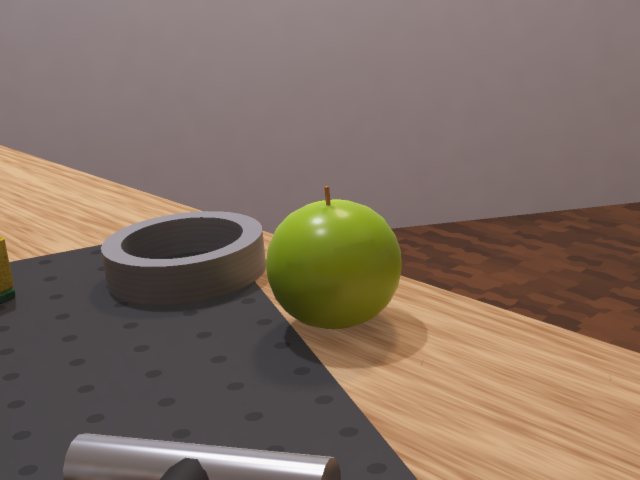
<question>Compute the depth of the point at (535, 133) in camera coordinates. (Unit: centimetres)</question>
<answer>Depth: 319.7cm.</answer>
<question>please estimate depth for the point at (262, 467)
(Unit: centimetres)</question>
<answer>Somewhere near 44.0cm.</answer>
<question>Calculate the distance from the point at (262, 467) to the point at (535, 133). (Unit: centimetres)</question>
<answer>Roughly 285.3cm.</answer>
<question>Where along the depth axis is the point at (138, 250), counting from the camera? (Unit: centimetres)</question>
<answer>I'd say 73.5cm.</answer>
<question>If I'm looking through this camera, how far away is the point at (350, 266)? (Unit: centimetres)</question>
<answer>The depth is 58.0cm.</answer>
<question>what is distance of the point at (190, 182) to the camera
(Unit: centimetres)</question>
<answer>Looks like 317.9cm.</answer>
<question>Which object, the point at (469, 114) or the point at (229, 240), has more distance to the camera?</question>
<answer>The point at (469, 114) is further.</answer>
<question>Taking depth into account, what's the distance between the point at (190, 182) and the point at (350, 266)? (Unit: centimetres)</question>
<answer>About 263.1cm apart.</answer>
